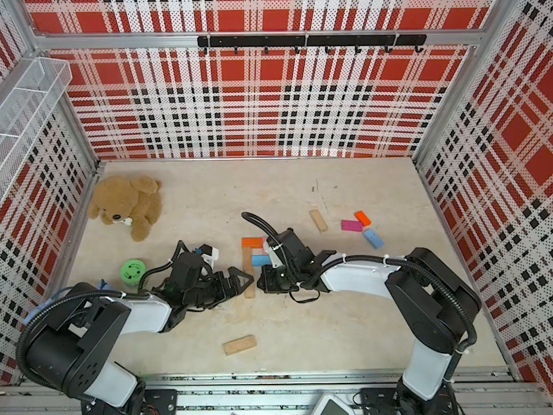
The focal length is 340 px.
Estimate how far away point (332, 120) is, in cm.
116.8
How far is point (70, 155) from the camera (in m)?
1.14
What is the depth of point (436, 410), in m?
0.74
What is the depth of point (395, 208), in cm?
109.5
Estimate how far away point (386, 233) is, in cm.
103.9
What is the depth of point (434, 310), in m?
0.48
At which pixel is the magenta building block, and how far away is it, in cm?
(345, 224), 105.3 cm
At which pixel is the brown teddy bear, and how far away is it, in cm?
(135, 203), 95.7 cm
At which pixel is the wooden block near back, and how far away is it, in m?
(321, 224), 1.056 m
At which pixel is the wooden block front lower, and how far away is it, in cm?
(239, 344), 83.0 cm
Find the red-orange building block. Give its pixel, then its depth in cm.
(360, 215), 107.9 cm
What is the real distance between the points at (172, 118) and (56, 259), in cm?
56.9
